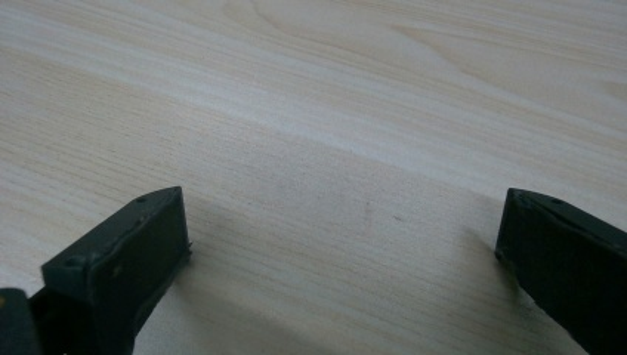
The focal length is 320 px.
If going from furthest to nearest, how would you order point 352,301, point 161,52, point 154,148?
point 161,52, point 154,148, point 352,301

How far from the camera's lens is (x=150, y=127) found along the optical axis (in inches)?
4.49

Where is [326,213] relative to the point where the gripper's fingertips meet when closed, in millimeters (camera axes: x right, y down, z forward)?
(-5, 5, -12)

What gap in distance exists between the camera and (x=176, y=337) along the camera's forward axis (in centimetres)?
8.4

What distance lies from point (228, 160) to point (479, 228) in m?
0.083

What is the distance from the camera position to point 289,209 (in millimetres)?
101

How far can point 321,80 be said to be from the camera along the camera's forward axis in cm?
12.5

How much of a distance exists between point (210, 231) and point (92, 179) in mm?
45

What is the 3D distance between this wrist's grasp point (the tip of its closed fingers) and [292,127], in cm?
2.9

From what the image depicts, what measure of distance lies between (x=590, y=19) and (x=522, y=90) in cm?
5.9

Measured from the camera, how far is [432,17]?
0.143 meters

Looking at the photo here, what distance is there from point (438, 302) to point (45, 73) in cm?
16.4

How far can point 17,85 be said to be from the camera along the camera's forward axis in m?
0.123

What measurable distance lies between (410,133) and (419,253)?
0.140 ft

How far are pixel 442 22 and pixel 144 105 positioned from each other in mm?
129

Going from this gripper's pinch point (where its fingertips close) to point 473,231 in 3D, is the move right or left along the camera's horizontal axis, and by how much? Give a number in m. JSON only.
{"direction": "right", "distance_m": 0.040}

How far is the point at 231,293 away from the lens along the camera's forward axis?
0.089 meters

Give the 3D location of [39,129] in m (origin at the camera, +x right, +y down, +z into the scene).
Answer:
(-0.098, -0.017, 0.114)

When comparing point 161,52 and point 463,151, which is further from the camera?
point 161,52

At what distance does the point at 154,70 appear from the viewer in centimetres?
12.7

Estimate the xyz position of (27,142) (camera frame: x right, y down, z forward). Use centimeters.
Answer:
(-9.9, -1.2, 11.1)

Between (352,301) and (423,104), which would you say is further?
(423,104)

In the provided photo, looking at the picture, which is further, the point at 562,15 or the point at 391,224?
the point at 562,15

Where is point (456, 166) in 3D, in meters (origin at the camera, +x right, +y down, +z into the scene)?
(0.048, -0.004, 0.108)

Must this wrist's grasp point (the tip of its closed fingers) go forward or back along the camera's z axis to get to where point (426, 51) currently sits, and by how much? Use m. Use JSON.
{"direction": "forward", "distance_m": 0.021}

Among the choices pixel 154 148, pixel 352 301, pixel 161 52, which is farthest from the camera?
pixel 161 52

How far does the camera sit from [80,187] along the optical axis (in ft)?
0.340
